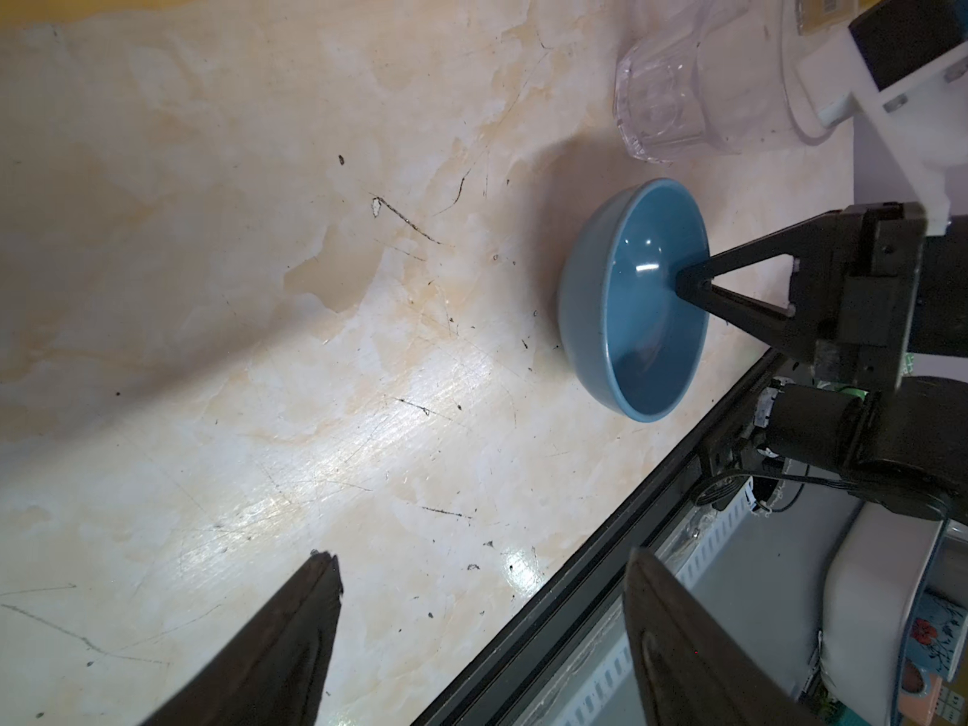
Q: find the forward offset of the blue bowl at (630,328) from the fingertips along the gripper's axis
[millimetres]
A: Along the gripper's pointing direction, the blue bowl at (630,328) lies ahead of the fingertips by 171 millimetres.
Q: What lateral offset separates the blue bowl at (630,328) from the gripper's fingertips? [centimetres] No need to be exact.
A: The arm's lateral step to align the jaws with the blue bowl at (630,328) is 10 centimetres to the right.
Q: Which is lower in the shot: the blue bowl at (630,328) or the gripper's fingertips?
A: The gripper's fingertips are lower in the shot.
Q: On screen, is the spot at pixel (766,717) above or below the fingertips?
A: The spot at pixel (766,717) appears below the fingertips in the photo.
